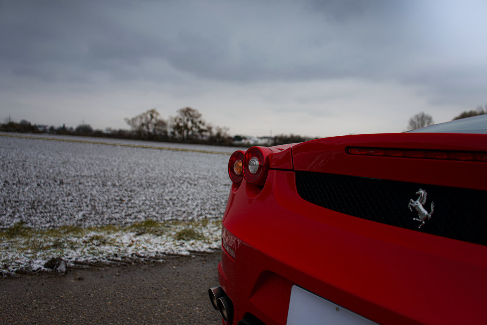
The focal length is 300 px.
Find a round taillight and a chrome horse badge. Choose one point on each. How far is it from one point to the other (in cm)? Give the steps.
Round taillight: at (256, 165), depth ~ 119.1 cm
Chrome horse badge: at (420, 207), depth ~ 76.6 cm
Offset across the image ~ 40.9 cm
Depth offset = 119.1 - 76.6 = 42.5 cm
Straight-line distance = sqrt(offset across the image**2 + depth offset**2) = sqrt(40.9**2 + 42.5**2) = 59.0 cm
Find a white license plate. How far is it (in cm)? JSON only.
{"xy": [319, 310], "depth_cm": 81.1}
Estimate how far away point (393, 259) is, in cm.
74.2
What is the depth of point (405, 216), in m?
0.789
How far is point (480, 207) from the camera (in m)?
0.708
